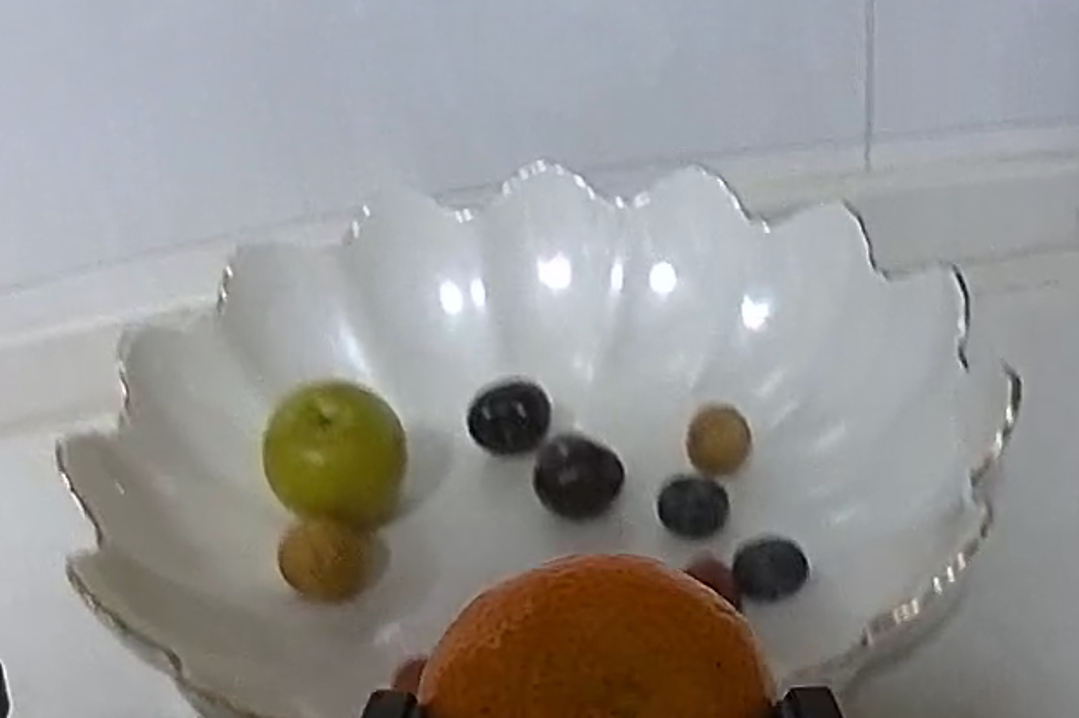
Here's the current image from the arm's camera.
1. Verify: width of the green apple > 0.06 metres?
no
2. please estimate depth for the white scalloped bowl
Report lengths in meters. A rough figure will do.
approximately 0.41 metres
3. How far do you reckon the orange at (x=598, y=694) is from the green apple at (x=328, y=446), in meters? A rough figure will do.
approximately 0.23 metres
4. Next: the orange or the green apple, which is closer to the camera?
the orange
